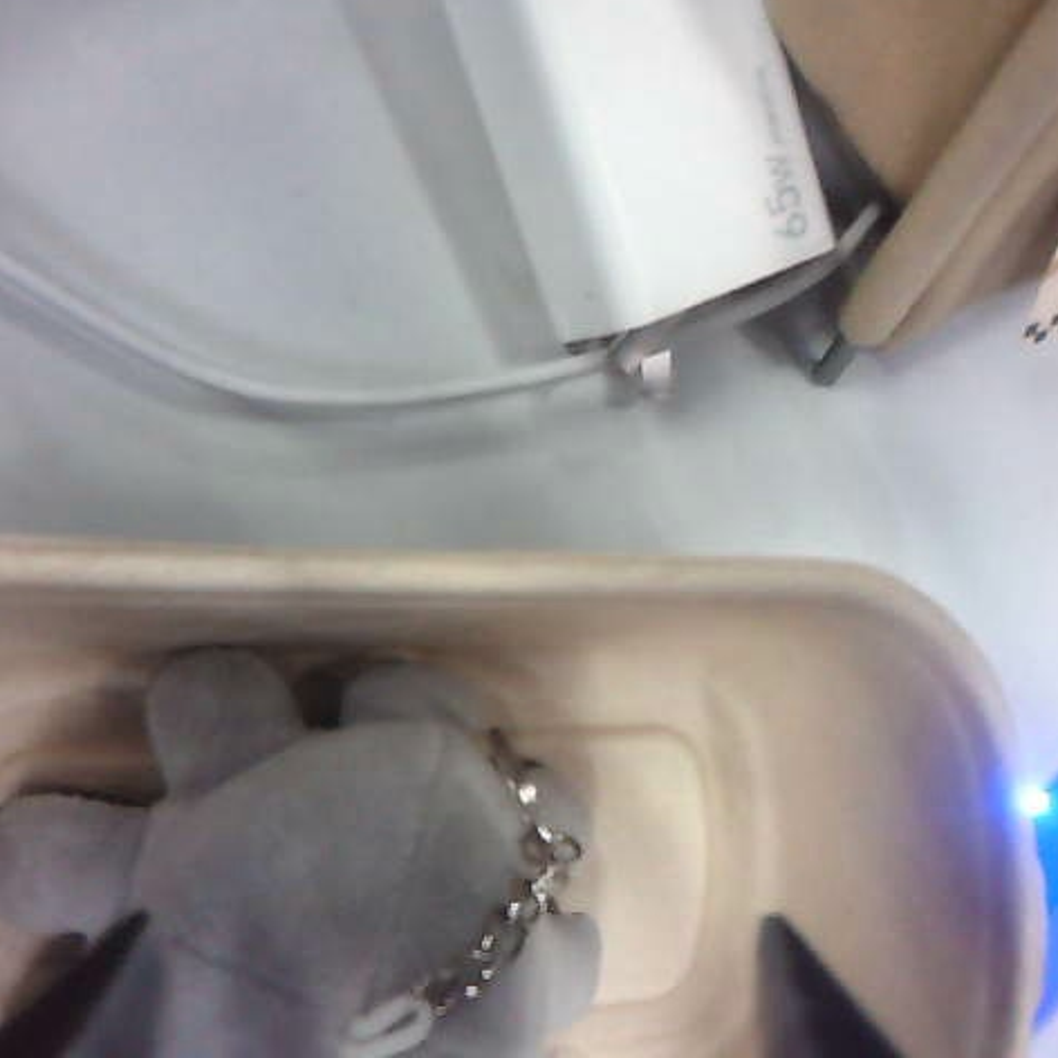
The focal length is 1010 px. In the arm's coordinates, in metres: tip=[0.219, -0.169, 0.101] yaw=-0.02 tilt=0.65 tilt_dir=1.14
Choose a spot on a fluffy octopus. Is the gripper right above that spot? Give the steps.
Fluffy octopus: pixel (303, 868)
Going straight down, the gripper lands at: (410, 861)
Gap right in the picture ≈ -0.012 m
Gap up in the picture ≈ -0.001 m
Picture right, in the arm's axes = (cos(yaw), sin(yaw)) = (cos(-0.02), sin(-0.02)) = (1.000, -0.020)
Picture up, in the arm's axes = (-sin(yaw), cos(yaw)) = (0.020, 1.000)
Move = gap right × picture right + gap up × picture up = -0.012 × (1.000, -0.020) + (-0.001) × (0.020, 1.000) = (-0.012, -0.001) m
Goal = tip + move = (0.219, -0.169) + (-0.012, -0.001) = (0.207, -0.170) m
Length of the move = √((-0.012)² + (-0.001)²) = 0.012 m
Lined up (within 0.02 m)? 0.012 < 0.02, so yes
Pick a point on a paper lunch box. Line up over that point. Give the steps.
Paper lunch box: pixel (895, 653)
Going straight down, the gripper lands at: (410, 861)
Gap right in the picture ≈ 0.076 m
Gap up in the picture ≈ 0.024 m
Picture right, in the arm's axes = (cos(yaw), sin(yaw)) = (cos(-0.02), sin(-0.02)) = (1.000, -0.020)
Picture up, in the arm's axes = (-sin(yaw), cos(yaw)) = (0.020, 1.000)
Move = gap right × picture right + gap up × picture up = 0.076 × (1.000, -0.020) + 0.024 × (0.020, 1.000) = (0.076, 0.022) m
Goal = tip + move = (0.219, -0.169) + (0.076, 0.022) = (0.295, -0.147) m
Length of the move = √(0.076² + 0.022²) = 0.079 m
Lined up already (within 0.02 m)? 0.079 ≥ 0.02, so no
